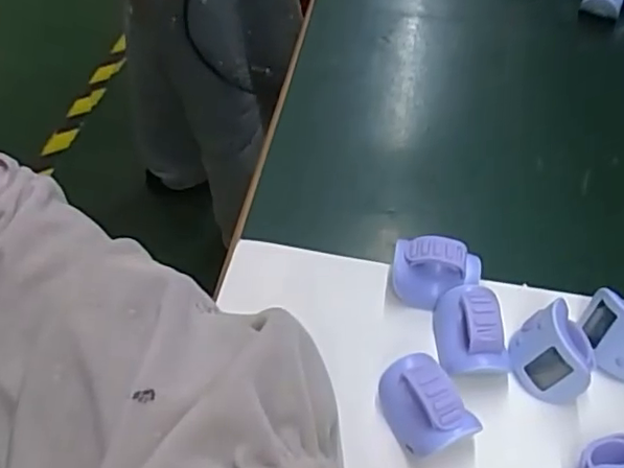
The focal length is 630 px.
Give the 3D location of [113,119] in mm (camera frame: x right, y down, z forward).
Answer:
(-480, -278, 1559)

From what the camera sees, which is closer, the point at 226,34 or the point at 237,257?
the point at 237,257

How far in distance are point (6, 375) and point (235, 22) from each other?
26.00 inches

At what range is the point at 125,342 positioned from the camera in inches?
8.27

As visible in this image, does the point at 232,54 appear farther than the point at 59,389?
Yes

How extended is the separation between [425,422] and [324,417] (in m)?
0.051

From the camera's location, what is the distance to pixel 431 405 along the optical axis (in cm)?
23.7

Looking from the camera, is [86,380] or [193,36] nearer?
[86,380]

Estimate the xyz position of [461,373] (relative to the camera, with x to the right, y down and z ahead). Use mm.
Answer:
(64, 60, 266)

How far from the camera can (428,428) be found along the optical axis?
23.9cm

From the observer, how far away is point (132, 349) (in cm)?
20.7

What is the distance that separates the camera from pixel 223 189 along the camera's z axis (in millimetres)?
1073

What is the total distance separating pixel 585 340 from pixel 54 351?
0.216m

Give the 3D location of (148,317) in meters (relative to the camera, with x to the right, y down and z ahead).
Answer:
(-0.055, 0.028, 0.219)

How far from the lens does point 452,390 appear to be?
239mm

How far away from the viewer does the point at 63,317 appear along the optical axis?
0.219 m

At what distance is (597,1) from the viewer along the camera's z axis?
1.501ft

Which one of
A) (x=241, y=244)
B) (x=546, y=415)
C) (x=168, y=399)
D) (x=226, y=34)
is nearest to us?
(x=168, y=399)

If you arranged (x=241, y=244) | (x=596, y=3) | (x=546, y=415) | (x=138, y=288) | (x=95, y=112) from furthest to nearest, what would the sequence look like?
1. (x=95, y=112)
2. (x=596, y=3)
3. (x=241, y=244)
4. (x=546, y=415)
5. (x=138, y=288)

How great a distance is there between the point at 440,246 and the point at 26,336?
17.4 cm

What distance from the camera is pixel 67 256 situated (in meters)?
0.241

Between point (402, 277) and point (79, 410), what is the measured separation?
14.9 cm

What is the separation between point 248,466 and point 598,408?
0.545 feet
